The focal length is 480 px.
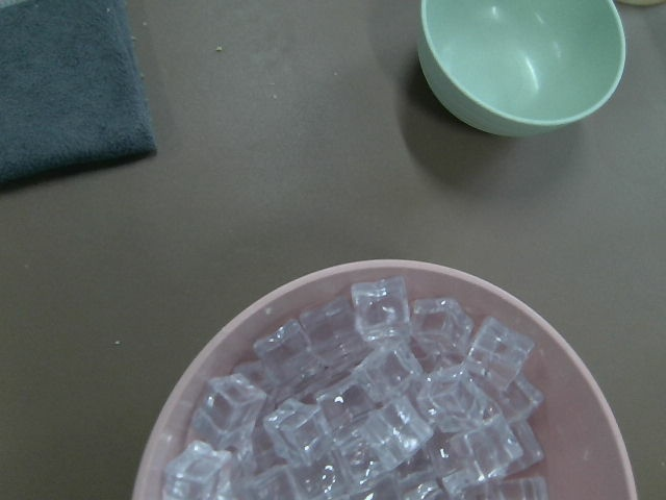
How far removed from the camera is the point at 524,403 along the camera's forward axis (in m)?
0.225

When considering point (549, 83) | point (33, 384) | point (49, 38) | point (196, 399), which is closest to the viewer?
point (196, 399)

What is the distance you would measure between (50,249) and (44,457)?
0.113m

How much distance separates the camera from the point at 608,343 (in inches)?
12.47

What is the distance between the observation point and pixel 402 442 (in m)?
0.220

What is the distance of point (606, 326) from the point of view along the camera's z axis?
0.319 meters

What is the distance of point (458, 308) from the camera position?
223 mm

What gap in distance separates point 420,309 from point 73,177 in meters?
0.220

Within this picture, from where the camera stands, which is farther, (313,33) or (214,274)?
(313,33)

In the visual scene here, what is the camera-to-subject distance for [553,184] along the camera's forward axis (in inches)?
13.28

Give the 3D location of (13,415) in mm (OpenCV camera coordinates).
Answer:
(-172, 89, 256)

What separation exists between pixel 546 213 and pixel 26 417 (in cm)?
34.0

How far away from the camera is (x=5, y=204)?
28.0 centimetres

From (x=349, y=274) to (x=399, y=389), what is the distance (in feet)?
0.208

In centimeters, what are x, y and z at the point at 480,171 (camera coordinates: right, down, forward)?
(10.0, -5.3, 33.1)

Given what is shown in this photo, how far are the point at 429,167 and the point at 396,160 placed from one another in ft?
0.074

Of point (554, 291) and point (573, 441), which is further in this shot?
point (554, 291)

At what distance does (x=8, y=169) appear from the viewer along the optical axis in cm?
27.3

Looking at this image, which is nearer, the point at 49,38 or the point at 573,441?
the point at 573,441

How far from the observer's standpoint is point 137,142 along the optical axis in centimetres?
28.9

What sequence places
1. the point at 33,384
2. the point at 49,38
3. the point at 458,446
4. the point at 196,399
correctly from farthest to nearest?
the point at 49,38, the point at 33,384, the point at 458,446, the point at 196,399

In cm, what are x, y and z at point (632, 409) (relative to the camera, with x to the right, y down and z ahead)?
(19.2, 10.4, 30.8)

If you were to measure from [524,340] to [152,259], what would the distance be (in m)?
0.208
